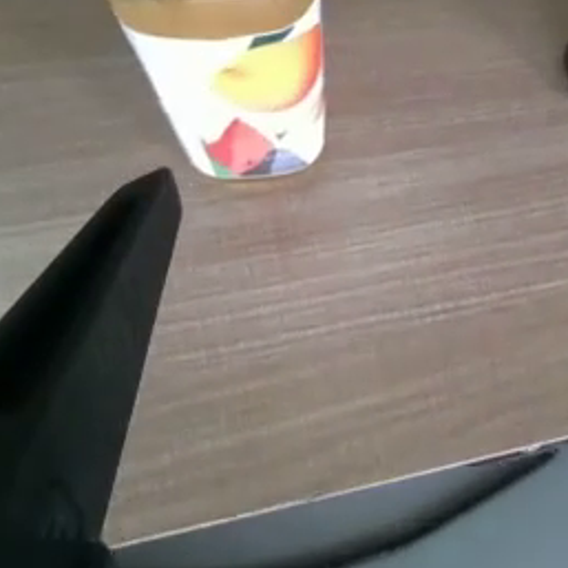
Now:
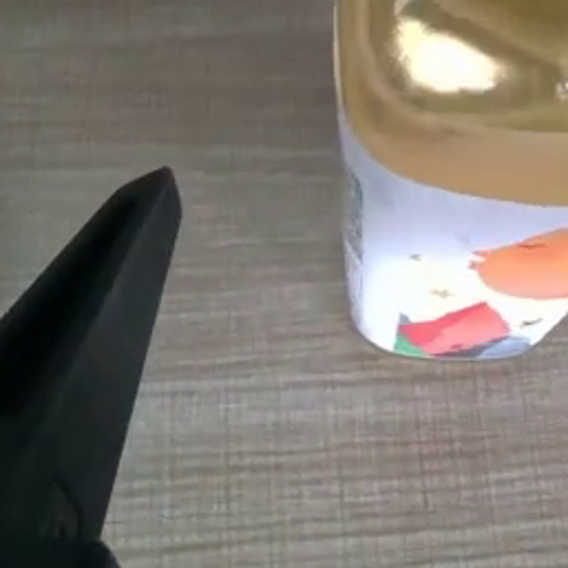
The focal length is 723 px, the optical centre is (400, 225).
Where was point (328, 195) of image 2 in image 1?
hidden
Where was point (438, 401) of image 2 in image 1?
[256, 209]
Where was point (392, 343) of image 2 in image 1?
[211, 168]
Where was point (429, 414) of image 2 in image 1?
[250, 218]
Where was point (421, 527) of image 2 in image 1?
[249, 286]
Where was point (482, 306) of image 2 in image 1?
[238, 121]
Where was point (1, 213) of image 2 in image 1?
out of view
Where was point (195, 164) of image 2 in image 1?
[72, 72]
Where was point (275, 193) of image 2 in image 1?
[131, 86]
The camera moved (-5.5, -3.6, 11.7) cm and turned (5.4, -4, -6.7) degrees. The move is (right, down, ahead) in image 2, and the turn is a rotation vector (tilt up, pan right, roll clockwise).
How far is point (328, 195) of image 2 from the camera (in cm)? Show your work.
In image 1: hidden, so can't triangulate
Depth ≈ 24.2 cm
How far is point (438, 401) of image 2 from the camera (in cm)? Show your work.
In image 1: (256, 209)
Lens distortion: small
Without the rotation = (256, 209) rotated by (-5.4, 4, 6.7) degrees = (306, 263)
Disparity in y = 263 - 401 = -138 px
Pixels from centre = 263 - 225 = 38 px
Depth = (focal length × move down - pixels from centre × move ahead) / disparity = (723 × (-3.6) - 38 × 11.7) / (-138) = (-2602.8 - 444.6) / (-138) = -3047.4 / (-138) = 22.1 cm
